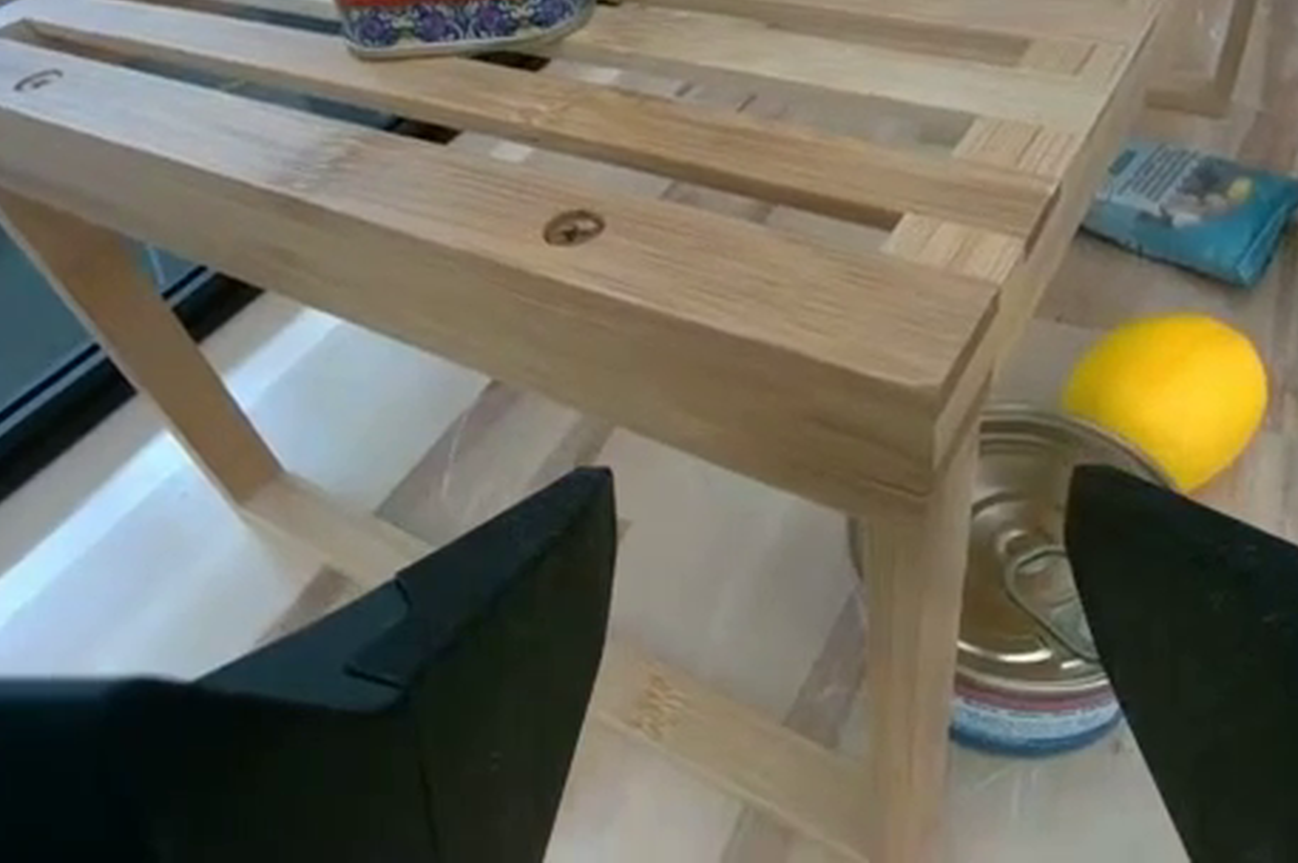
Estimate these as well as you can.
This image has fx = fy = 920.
Operator: Estimate the width of the lemon: is it above 12 cm?
1) Yes 2) No
Robot: 2
Operator: Toward the lemon, does the blue packet need to move up or down in the image?
1) down 2) up
Robot: 1
Operator: Would the blue packet need to be nudged right or left to be horizontally centred in the image?
1) left 2) right
Robot: 1
